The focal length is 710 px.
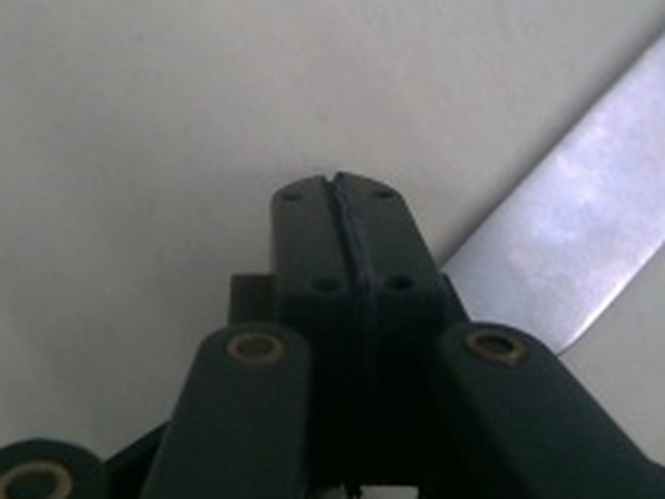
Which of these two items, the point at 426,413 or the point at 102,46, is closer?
the point at 426,413

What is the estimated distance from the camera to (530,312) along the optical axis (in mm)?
112

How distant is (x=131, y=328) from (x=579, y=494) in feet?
0.261

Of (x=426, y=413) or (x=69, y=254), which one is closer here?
(x=426, y=413)

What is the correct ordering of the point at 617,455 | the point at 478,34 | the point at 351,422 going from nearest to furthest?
the point at 617,455 < the point at 351,422 < the point at 478,34

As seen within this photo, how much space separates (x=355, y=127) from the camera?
11.2cm

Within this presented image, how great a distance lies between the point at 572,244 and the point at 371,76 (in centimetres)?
4.0

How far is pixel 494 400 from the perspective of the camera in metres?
0.066

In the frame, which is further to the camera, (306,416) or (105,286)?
(105,286)

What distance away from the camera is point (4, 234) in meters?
0.116

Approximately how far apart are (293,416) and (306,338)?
1.5 centimetres

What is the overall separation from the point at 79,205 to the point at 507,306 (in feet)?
0.233

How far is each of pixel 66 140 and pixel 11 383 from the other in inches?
1.67

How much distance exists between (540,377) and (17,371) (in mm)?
87

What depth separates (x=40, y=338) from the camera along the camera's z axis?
117 millimetres

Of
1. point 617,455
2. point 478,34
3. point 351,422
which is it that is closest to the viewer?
point 617,455

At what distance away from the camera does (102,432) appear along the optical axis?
11.7 cm

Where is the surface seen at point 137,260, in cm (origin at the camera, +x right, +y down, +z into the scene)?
(-3.2, 0.2, 11.5)

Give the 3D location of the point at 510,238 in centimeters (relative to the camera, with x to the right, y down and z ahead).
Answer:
(2.7, -0.2, 11.1)

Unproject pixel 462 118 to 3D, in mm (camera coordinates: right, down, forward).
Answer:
(20, -21, 111)

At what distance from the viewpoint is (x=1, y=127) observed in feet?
0.377

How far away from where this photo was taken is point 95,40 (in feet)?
0.372

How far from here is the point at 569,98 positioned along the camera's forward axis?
11.0 centimetres
